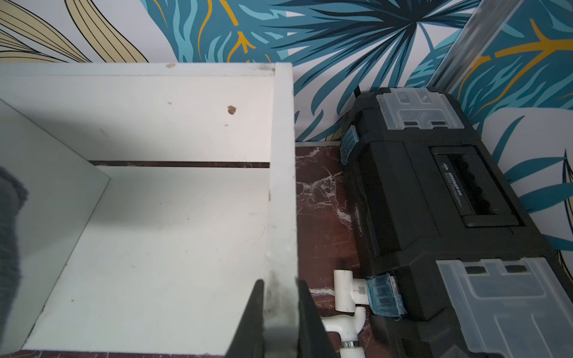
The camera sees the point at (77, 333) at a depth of 153 millimeters.
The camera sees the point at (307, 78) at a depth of 426 millimeters.
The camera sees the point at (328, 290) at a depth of 385 millimeters.
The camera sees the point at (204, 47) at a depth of 372 millimeters.
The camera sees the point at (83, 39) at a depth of 355 millimeters.
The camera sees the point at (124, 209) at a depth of 194 millimeters.
